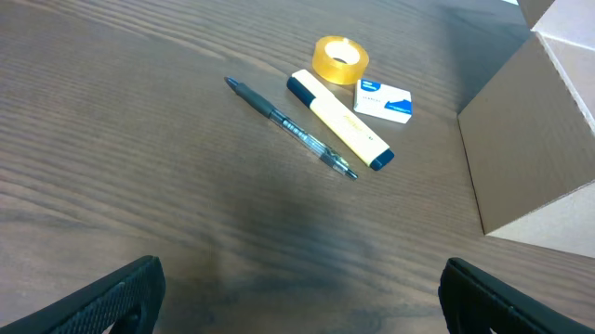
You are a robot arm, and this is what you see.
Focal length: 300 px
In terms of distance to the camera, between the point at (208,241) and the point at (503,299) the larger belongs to the point at (208,241).
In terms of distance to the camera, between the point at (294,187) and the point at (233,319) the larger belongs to the point at (294,187).
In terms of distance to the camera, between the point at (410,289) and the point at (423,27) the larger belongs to the point at (423,27).
